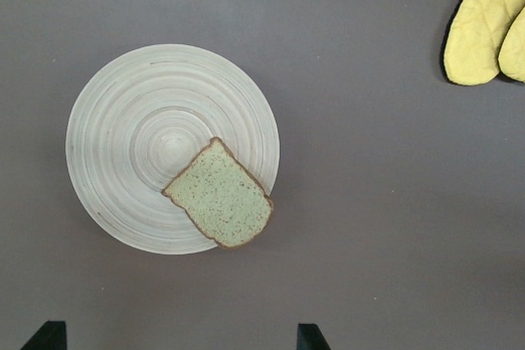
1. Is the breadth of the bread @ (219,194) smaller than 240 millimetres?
Yep.
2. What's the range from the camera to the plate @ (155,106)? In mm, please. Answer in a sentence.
In this image, the depth of the plate @ (155,106) is roughly 553 millimetres.
